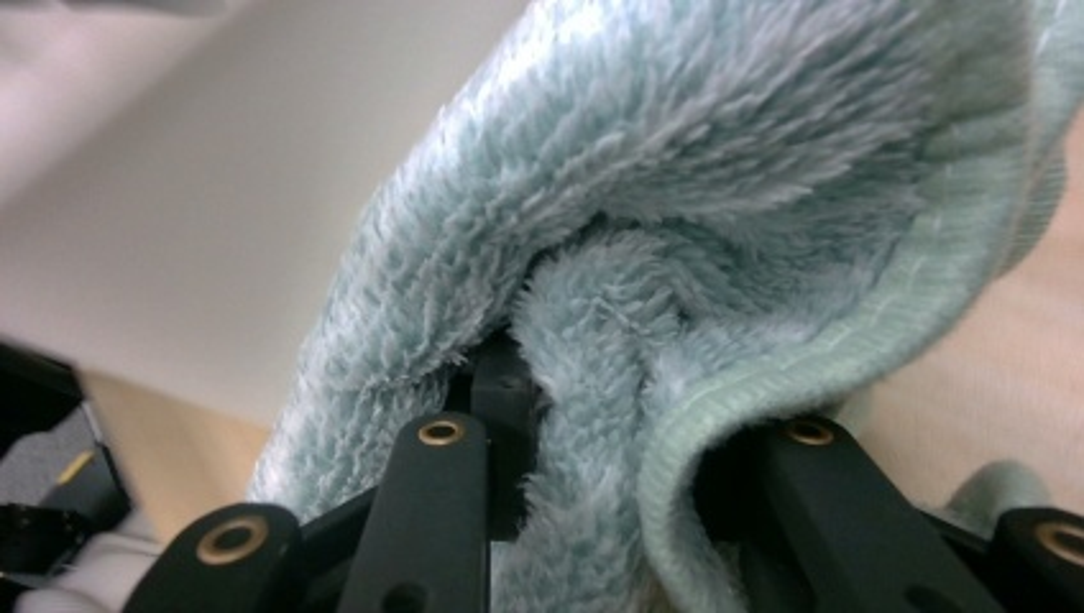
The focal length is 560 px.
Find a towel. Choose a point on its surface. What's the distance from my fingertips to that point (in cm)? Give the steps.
Where the fingertips would meet: at (585, 338), depth ≈ 11.2 cm
Towel: at (724, 187), depth ≈ 6.5 cm
Ahead = object depth − fingertip depth = 6.5 − 11.2 = -4.7 cm
Right of the fingertips ≈ 1.3 cm
Down from the fingertips ≈ -2.0 cm
Total distance = √(ahead² + right² + down²) = √((-4.7)² + 1.3² + (-2.0)²) = 5.3 cm
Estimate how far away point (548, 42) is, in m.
0.06
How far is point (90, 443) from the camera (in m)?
1.12
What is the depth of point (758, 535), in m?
0.07
